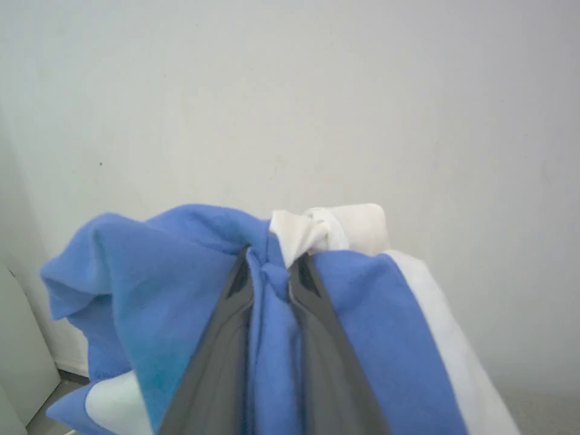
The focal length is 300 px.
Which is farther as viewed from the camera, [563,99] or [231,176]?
[231,176]

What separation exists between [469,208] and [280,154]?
0.260 meters

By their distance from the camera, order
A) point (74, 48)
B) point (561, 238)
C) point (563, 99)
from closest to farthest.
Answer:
1. point (563, 99)
2. point (561, 238)
3. point (74, 48)

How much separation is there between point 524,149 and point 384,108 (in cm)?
17.1

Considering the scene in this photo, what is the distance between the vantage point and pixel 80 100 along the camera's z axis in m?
0.465

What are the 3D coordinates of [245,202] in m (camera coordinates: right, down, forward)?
(-0.069, -0.022, 0.463)

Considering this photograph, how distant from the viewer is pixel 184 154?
1.501 ft

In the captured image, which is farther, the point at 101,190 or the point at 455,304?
the point at 101,190

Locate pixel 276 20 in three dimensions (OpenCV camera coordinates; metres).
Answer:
(-0.017, -0.244, 0.362)

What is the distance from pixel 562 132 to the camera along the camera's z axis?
0.335 m

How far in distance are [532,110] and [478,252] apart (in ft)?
0.614

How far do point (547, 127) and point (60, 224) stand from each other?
795 millimetres

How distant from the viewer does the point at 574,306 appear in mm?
404

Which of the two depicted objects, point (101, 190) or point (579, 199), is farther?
point (101, 190)

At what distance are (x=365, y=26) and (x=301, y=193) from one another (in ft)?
0.729

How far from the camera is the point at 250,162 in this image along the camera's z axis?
1.435 ft

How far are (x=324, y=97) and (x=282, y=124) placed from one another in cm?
6.5

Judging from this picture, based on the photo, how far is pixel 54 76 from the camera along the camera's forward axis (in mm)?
459

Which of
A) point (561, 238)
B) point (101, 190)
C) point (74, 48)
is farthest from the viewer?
point (101, 190)

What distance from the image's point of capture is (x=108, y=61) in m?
0.431

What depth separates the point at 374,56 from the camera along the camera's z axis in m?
0.352

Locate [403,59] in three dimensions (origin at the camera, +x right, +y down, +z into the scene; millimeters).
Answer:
(132, -185, 347)

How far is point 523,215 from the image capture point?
1.241ft
